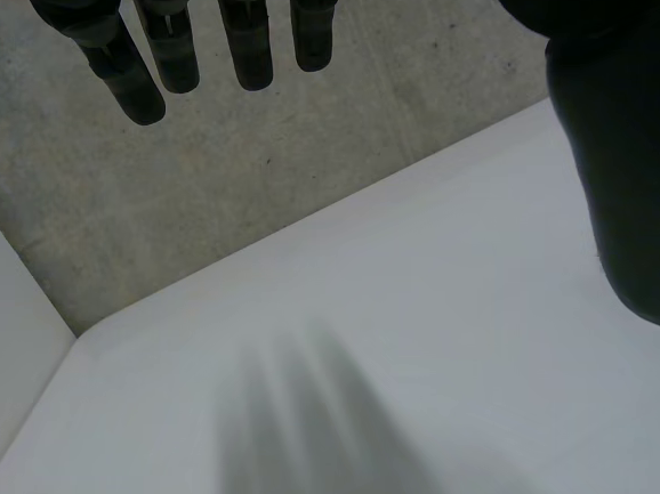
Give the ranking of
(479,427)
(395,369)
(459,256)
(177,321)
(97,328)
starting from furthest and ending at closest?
(97,328) > (177,321) > (459,256) > (395,369) > (479,427)

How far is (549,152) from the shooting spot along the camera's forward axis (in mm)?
520

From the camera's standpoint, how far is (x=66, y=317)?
623 millimetres

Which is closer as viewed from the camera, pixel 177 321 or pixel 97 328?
pixel 177 321

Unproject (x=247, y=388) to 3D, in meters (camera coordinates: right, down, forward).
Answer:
(-0.061, 0.104, 0.329)

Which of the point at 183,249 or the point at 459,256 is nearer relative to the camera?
the point at 459,256

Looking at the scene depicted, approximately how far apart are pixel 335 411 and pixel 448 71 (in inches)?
23.41

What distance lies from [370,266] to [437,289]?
95 mm

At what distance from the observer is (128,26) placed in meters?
0.559

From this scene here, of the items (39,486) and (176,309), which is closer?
(39,486)

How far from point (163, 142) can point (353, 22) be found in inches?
12.53

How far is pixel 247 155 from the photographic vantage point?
643mm

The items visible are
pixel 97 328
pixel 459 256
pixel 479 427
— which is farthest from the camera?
pixel 97 328

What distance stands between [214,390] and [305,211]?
1.247ft

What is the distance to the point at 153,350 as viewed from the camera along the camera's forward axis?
18.11 inches

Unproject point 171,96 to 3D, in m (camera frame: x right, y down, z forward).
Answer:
(-0.213, -0.203, 0.596)

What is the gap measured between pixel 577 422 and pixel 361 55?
584 mm

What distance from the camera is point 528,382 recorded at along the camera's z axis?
227mm

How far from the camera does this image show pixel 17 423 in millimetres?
421

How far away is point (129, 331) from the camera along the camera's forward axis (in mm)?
536

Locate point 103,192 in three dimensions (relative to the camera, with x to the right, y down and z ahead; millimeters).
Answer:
(-308, -74, 602)

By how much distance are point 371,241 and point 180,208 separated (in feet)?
0.984

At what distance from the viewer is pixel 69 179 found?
58.7 centimetres
